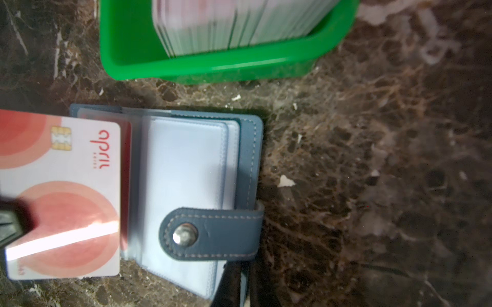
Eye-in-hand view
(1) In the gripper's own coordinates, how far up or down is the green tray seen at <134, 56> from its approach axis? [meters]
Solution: 0.091 m up.
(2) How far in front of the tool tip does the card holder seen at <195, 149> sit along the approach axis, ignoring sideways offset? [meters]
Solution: 0.022 m.
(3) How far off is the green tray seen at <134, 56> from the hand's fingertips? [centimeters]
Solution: 10.7 cm.
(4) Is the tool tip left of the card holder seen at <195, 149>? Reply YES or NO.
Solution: NO.
